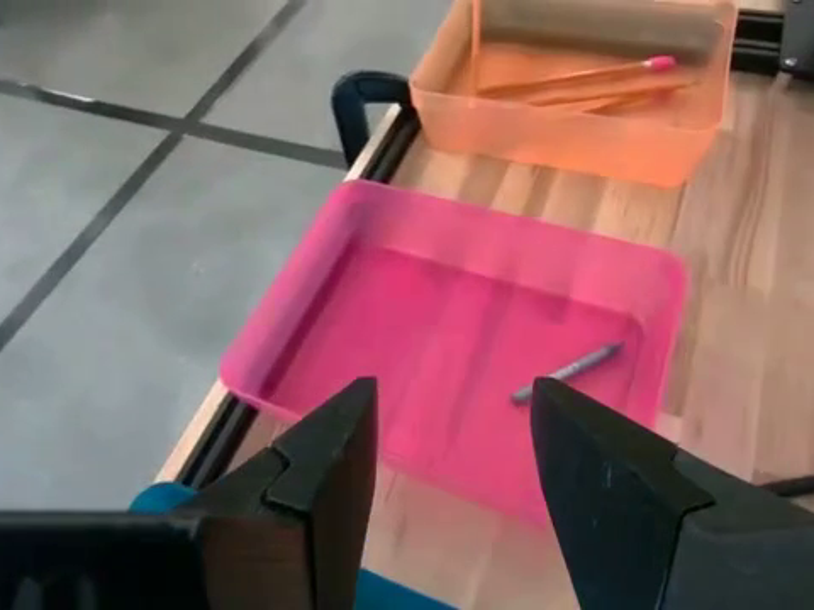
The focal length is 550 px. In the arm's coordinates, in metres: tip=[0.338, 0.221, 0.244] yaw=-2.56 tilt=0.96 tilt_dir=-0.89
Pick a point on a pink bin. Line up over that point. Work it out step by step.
Pink bin: pixel (377, 339)
Where the gripper would land: (496, 592)
Error right in the image ≈ -0.075 m
Error up in the image ≈ 0.175 m
Image right, in the arm's axes = (cos(yaw), sin(yaw)) = (cos(-2.56), sin(-2.56)) = (-0.836, -0.549)
Image up, in the arm's axes = (-sin(yaw), cos(yaw)) = (0.549, -0.836)
Move = error right * image right + error up * image up = -0.075 * (-0.836, -0.549) + 0.175 * (0.549, -0.836) = (0.159, -0.105) m
Target = tip + move = (0.338, 0.221) + (0.159, -0.105) = (0.497, 0.116) m
Length of the move = sqrt(0.159^2 + (-0.105)^2) = 0.191 m
Lined up before moving (within 0.02 m)? 0.191 >= 0.02, so no
